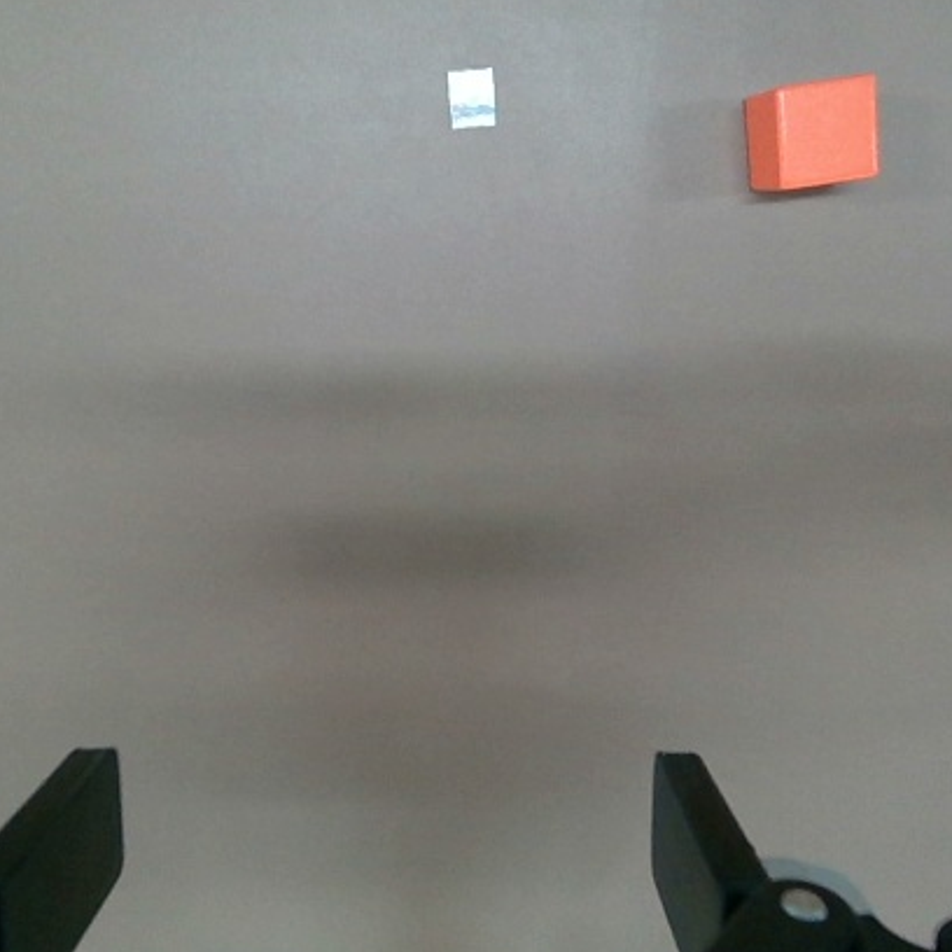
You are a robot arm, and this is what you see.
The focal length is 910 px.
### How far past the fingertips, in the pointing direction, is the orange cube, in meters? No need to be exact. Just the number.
0.30

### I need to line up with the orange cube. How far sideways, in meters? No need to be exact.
0.19 right

